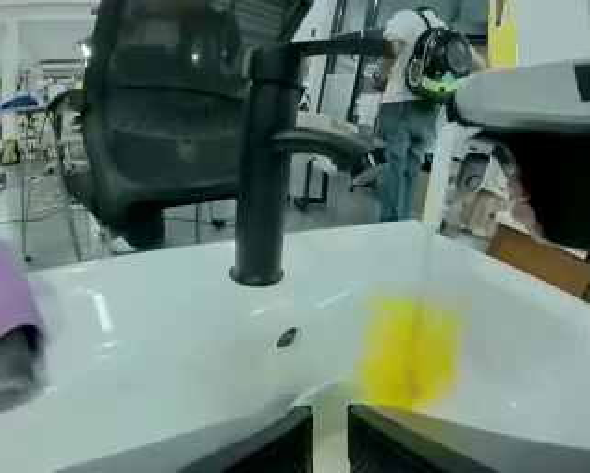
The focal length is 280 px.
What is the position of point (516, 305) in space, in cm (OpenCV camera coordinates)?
(27.5, 8.0, 27.7)

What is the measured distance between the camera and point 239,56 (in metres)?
0.629

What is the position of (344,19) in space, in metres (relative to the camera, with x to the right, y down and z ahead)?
(0.884, -4.388, 4.901)

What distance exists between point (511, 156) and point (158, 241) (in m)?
1.420

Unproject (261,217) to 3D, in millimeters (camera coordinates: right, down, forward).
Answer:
(-27, -16, 225)

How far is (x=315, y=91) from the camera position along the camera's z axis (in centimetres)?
574.9

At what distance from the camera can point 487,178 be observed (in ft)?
7.161

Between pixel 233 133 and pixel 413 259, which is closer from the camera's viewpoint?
pixel 413 259

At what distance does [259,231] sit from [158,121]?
0.526 m

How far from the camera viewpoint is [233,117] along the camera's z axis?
737 mm

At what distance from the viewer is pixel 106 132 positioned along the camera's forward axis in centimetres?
52.3

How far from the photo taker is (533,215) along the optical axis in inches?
5.00

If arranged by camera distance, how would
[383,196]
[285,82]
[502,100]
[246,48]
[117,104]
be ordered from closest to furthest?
[502,100]
[285,82]
[117,104]
[246,48]
[383,196]

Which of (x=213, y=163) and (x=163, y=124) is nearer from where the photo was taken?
(x=163, y=124)

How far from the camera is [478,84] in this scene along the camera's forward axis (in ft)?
0.357

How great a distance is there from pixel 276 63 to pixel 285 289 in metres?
0.181

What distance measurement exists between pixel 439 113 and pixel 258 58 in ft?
5.859

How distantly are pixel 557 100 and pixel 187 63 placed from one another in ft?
2.199

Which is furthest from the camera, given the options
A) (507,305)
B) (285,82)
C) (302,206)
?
(302,206)

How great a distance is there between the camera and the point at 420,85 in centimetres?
140.9

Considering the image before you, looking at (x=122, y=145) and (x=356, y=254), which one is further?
(x=122, y=145)

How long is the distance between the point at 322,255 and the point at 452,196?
2.736 metres

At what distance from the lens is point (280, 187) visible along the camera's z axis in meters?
0.221
